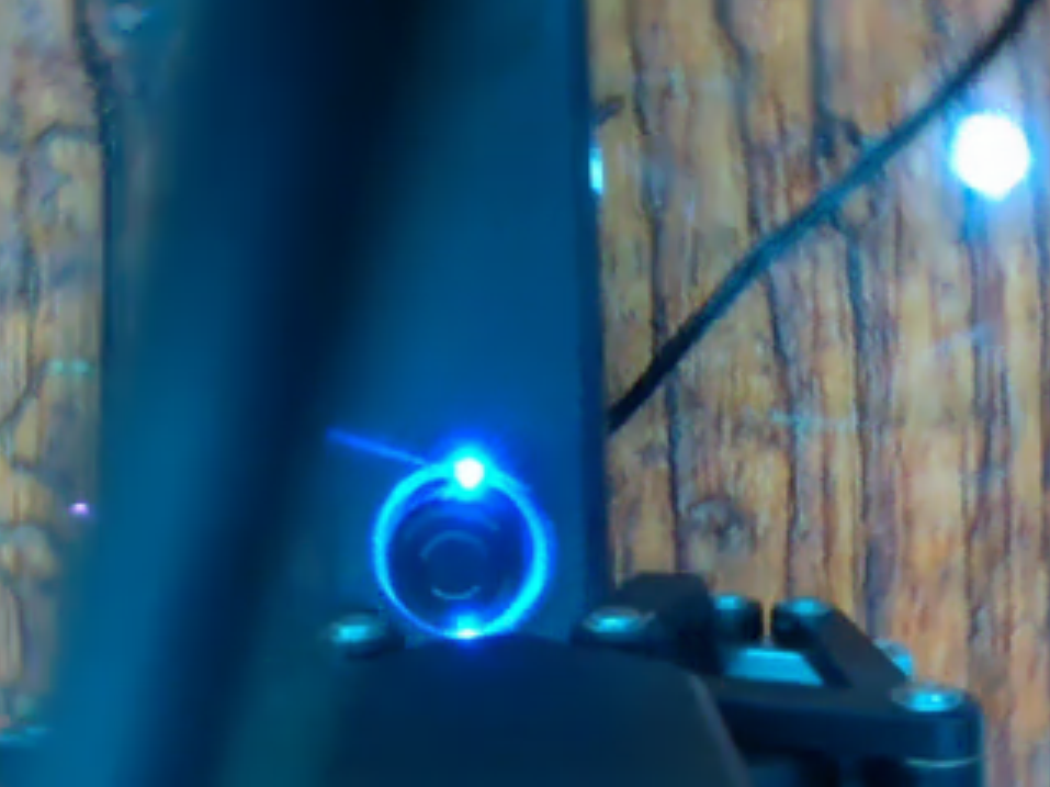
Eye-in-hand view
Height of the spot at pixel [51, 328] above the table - 0.000 metres
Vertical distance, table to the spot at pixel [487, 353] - 0.053 metres
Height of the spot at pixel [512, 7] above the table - 0.043 metres
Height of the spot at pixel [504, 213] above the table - 0.051 metres
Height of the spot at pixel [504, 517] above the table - 0.058 metres
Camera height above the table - 0.347 metres
